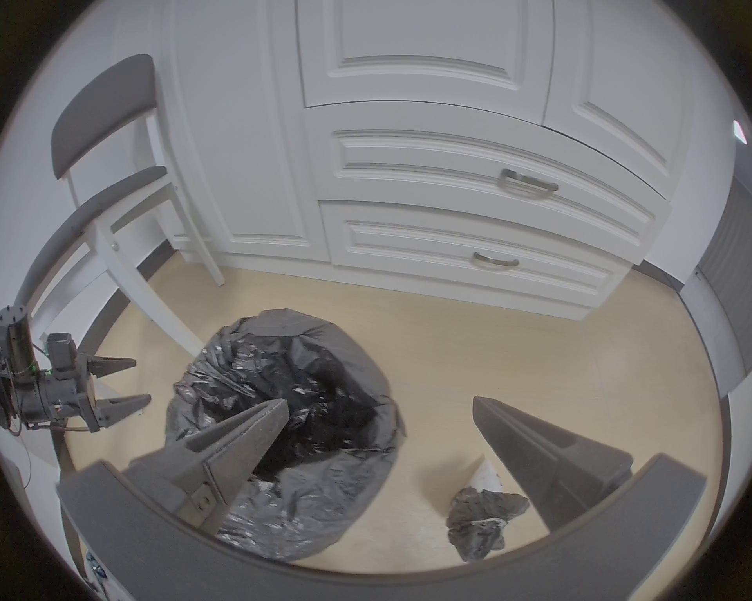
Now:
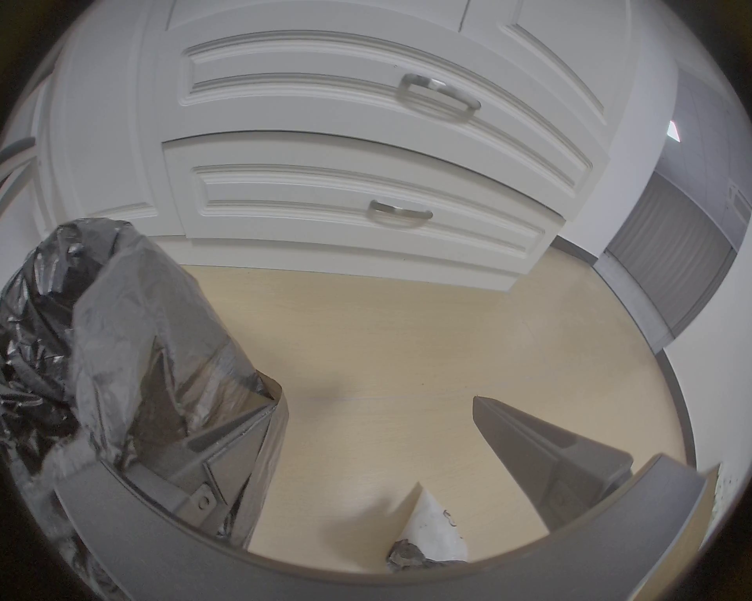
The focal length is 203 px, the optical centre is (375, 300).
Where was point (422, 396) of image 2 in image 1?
[494, 397]
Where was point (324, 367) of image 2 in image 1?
[430, 366]
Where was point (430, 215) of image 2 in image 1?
[517, 263]
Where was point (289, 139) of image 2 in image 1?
[419, 210]
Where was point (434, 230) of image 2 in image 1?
[521, 272]
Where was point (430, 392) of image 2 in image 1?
[500, 395]
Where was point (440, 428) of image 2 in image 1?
hidden
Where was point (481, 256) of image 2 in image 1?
[556, 292]
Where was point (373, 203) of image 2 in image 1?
[475, 254]
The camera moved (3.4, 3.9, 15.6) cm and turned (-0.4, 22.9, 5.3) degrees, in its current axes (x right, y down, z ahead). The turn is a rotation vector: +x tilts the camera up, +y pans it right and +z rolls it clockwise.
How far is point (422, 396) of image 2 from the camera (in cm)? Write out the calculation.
In image 1: (494, 397)
Lens distortion: too large to triangulate
Depth by eye ~ 29.0 cm
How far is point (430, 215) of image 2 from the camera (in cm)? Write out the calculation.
In image 1: (517, 263)
Lens distortion: too large to triangulate
Depth by eye ~ 32.4 cm
